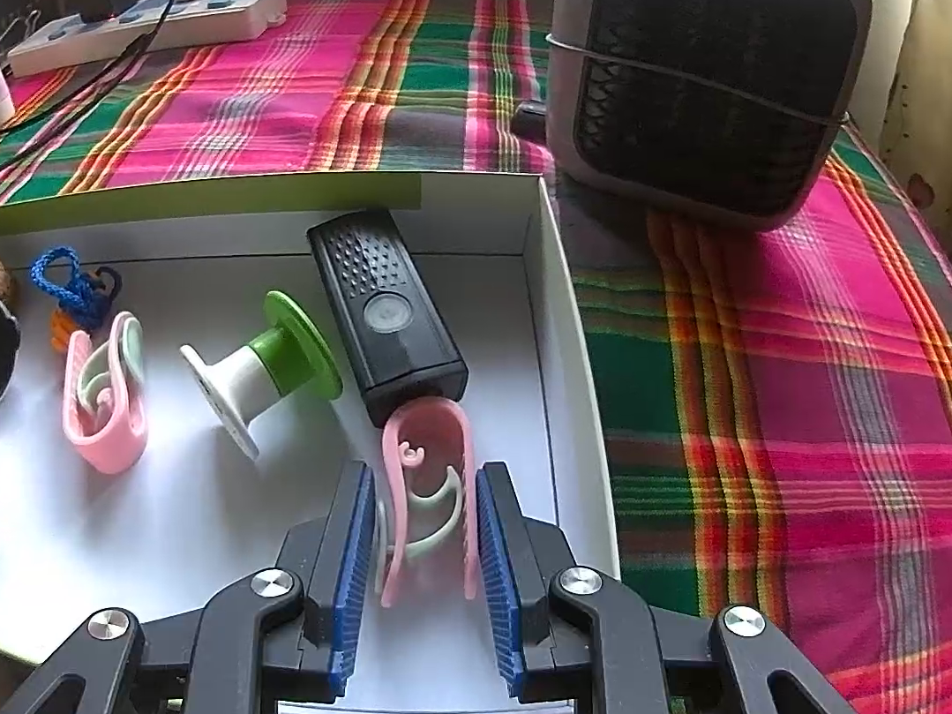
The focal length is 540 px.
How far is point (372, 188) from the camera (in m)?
0.16
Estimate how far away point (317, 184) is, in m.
0.16
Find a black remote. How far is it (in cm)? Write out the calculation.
Pixel: (401, 345)
Edge pixels: (340, 329), (429, 297)
Span in the image = sqrt((429 - 340)^2 + (329 - 297)^2) = 95 px
Physical span ≈ 2.5 cm
Distance from the camera = focal length * physical span / span in the image = 540 * 2.5 / 95 = 14.2 cm
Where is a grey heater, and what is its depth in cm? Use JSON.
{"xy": [709, 34], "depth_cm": 13.8}
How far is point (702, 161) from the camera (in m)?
0.17
